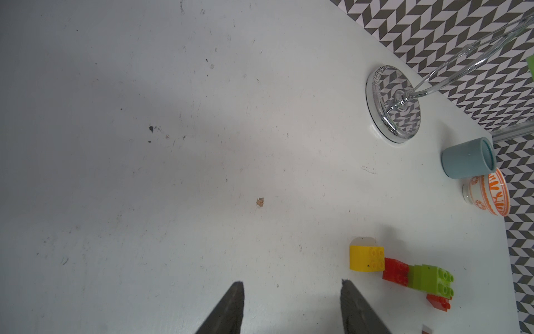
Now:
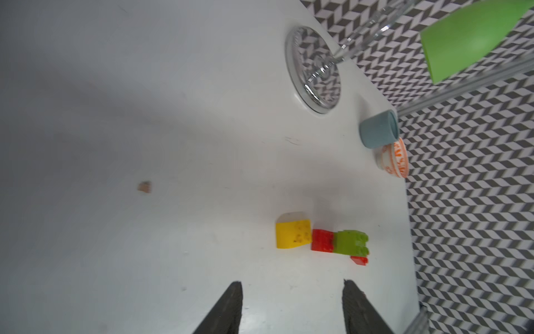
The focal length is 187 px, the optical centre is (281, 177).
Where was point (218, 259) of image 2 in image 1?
[302, 267]
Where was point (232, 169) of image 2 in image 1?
[315, 192]
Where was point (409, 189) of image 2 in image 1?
[511, 230]
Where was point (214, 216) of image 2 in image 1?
[300, 230]
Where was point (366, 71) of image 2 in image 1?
[451, 95]
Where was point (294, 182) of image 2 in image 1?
[368, 208]
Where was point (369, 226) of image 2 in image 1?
[452, 266]
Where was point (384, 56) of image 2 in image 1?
[475, 80]
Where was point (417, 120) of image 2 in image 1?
[523, 146]
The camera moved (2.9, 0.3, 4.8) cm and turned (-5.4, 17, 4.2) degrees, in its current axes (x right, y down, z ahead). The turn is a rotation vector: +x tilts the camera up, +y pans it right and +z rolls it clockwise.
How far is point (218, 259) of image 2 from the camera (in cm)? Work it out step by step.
Match in image 1: (302, 267)
Lens distortion: small, but non-square pixels can throw off triangulation
Depth by eye ≈ 20.5 cm
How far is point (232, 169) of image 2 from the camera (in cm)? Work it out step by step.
Match in image 1: (315, 192)
Lens distortion: small
Without the rotation = (315, 192) rotated by (5.4, -17, -4.2) degrees = (259, 174)
Shift in x = 259 - 232 = 27 px
Pixels from centre = 259 - 281 = -22 px
Depth = (focal length · move right - pixels from centre · move ahead) / shift = (187 · 2.9 - (-22) · 4.8) / 27 = (542.3 - (-105.6)) / 27 = 647.9 / 27 = 24.0 cm
